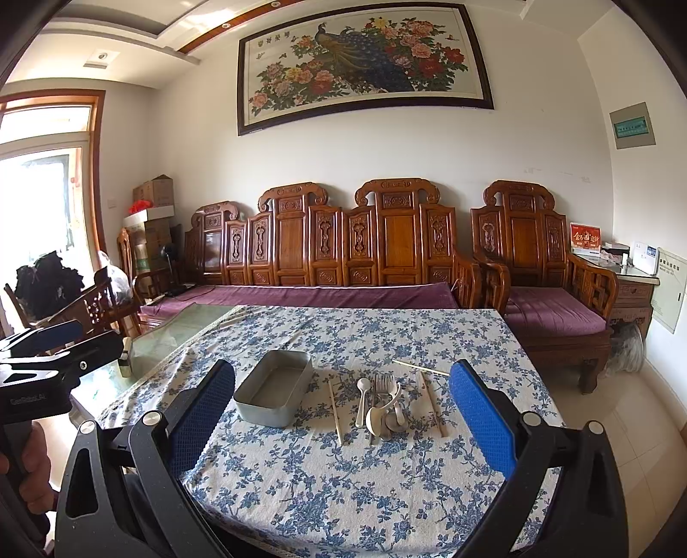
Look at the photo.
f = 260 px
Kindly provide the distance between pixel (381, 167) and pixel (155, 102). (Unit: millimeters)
2526 mm.
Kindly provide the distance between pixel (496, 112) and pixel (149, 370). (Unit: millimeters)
2164 mm.
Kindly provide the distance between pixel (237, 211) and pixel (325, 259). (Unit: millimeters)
799 mm.
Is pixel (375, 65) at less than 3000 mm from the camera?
Yes.
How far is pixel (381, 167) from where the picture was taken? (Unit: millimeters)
1513 mm.
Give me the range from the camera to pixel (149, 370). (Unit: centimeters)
63 cm.
